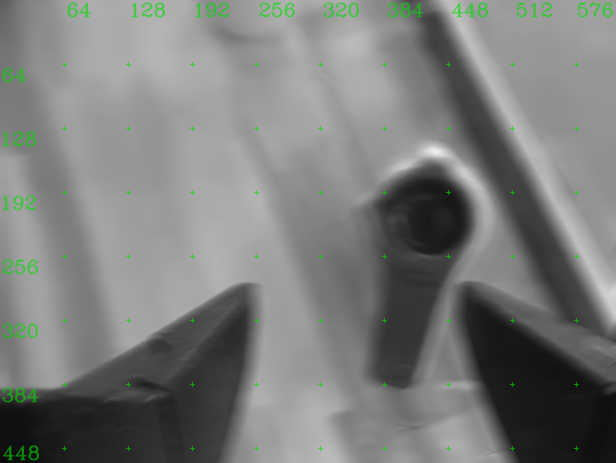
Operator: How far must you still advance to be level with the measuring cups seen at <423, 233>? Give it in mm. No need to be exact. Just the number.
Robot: 137
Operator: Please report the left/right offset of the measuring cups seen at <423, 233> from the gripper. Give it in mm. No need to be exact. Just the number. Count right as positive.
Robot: 50
